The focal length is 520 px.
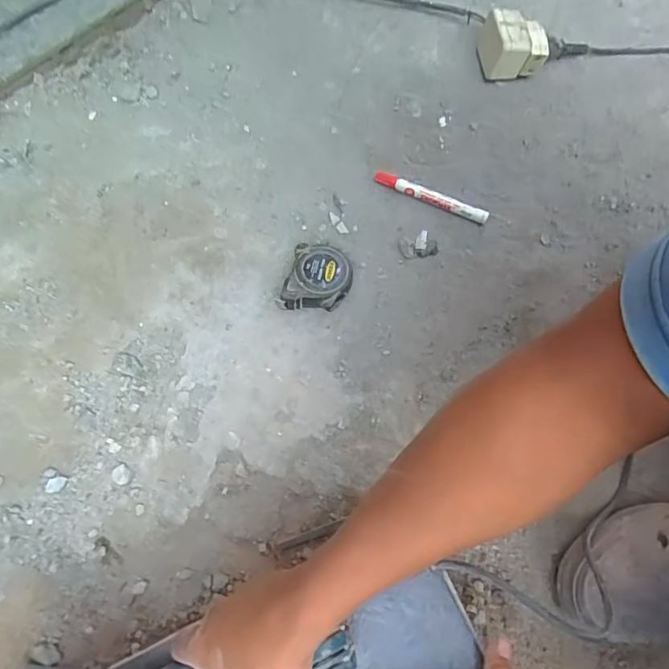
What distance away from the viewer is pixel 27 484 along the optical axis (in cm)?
53.7

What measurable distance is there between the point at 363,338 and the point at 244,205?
231 mm

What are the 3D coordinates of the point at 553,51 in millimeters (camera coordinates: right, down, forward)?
(282, -364, 669)

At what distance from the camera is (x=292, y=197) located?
65.7 cm

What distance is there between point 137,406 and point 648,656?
564mm

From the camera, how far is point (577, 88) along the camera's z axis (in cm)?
69.1

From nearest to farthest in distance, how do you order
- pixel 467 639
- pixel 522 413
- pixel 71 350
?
1. pixel 522 413
2. pixel 467 639
3. pixel 71 350

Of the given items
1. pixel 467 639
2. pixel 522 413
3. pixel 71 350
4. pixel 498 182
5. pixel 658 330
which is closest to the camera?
pixel 658 330

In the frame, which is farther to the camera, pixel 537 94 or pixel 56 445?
pixel 537 94

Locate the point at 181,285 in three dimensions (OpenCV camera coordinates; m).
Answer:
(-0.182, -0.058, 0.618)

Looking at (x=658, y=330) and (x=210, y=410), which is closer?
(x=658, y=330)

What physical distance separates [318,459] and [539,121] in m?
0.517

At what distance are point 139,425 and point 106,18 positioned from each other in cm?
57.3

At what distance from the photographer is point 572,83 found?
0.694 metres

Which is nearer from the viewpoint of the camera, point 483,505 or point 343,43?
point 483,505

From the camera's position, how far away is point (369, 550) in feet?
1.030

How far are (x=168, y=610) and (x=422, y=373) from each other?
0.356 metres

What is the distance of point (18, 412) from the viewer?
1.840 feet

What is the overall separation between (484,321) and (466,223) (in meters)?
0.127

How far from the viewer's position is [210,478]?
54.2 centimetres

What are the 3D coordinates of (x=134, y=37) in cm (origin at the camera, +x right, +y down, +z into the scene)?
(-28.5, -42.4, 74.1)

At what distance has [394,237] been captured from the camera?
0.642 m

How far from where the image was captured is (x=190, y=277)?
621 millimetres
